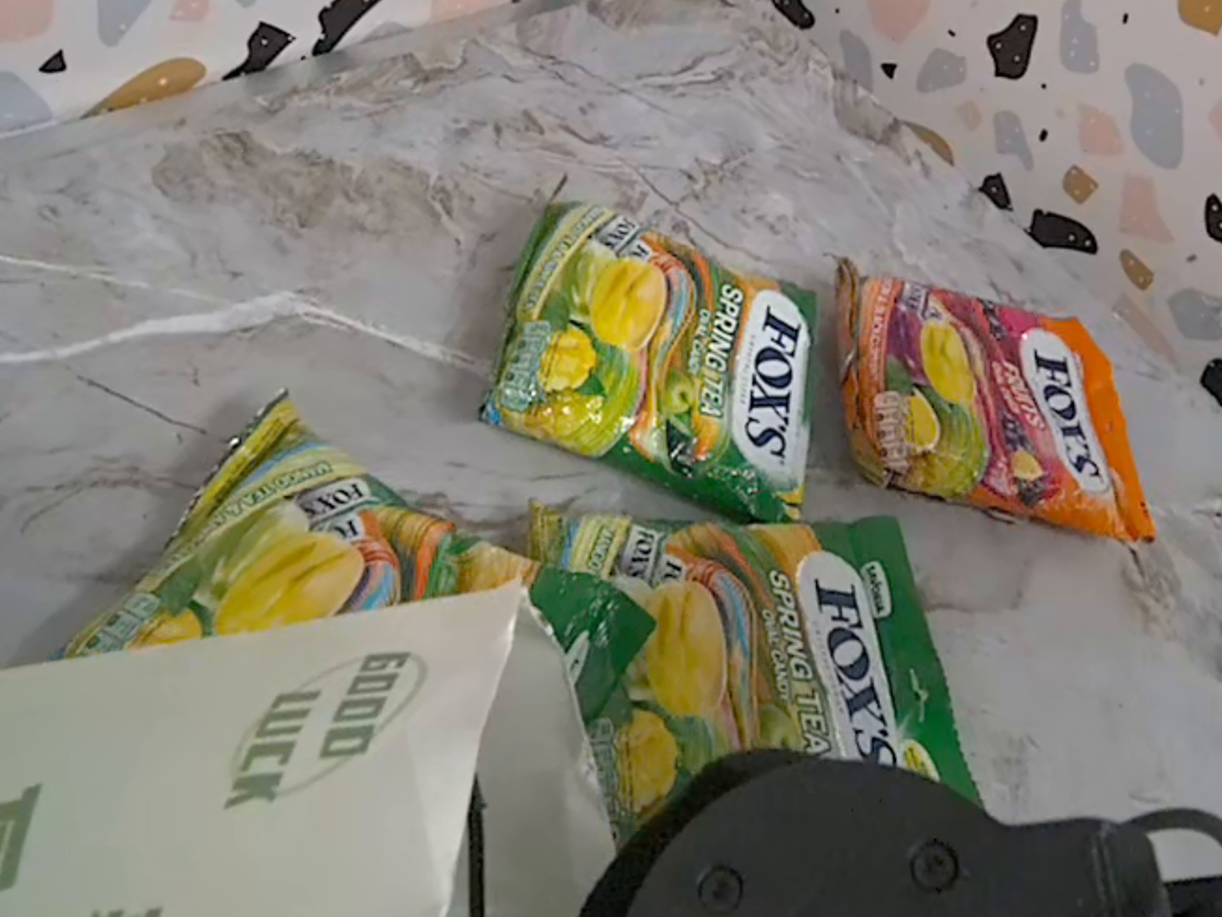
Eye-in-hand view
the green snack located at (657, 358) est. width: 6 in
